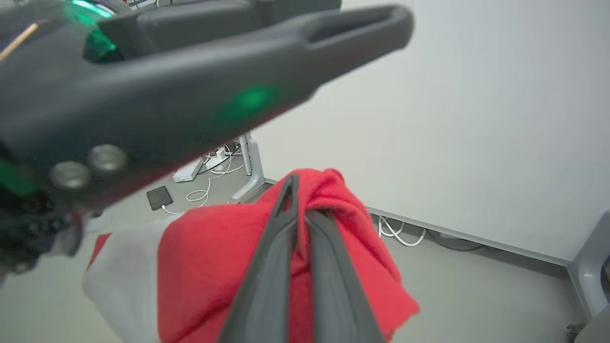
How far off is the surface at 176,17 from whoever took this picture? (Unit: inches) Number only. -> 2.7
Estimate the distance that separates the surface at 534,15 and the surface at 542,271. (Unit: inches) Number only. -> 24.5
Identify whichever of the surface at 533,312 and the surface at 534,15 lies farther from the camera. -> surface at 533,312
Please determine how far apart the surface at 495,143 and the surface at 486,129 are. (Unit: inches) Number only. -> 1.5
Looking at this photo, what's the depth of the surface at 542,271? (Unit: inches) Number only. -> 22.8
